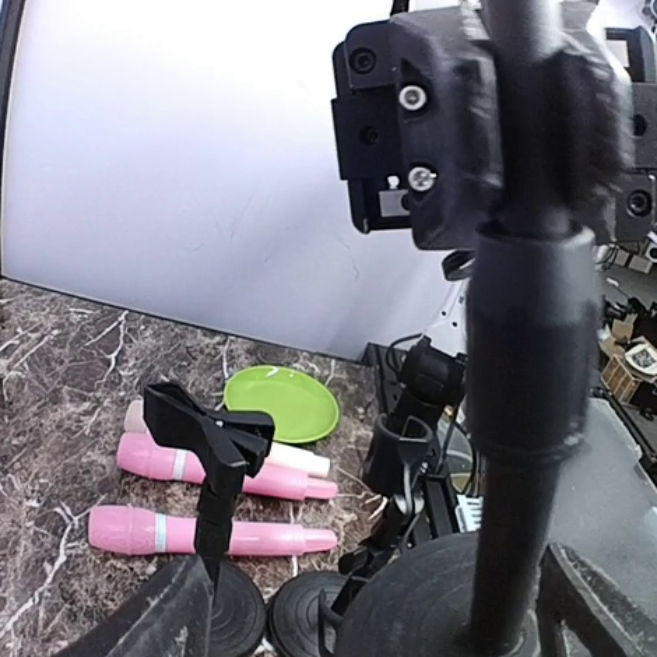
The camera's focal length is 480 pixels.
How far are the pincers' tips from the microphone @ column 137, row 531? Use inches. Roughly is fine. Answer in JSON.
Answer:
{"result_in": 14}
